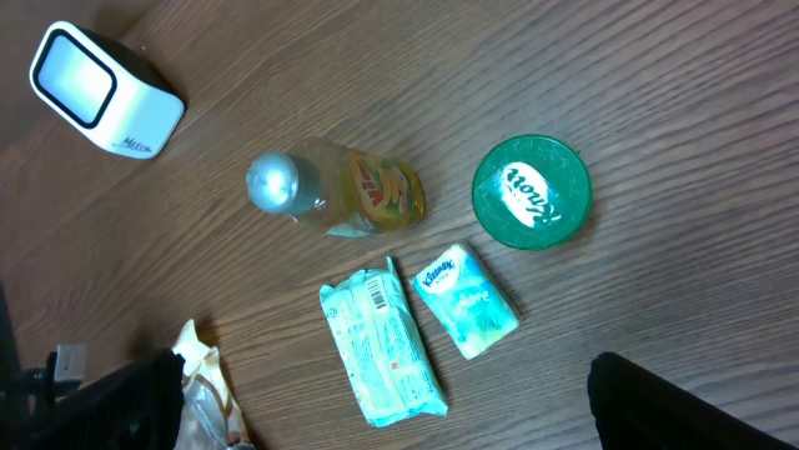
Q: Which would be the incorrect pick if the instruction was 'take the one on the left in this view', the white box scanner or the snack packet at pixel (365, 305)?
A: the snack packet
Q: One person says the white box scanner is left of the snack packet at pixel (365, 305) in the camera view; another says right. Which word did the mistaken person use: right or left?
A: right
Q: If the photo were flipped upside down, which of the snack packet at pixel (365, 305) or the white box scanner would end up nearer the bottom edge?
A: the white box scanner
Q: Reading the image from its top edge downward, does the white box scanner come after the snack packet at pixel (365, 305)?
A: no
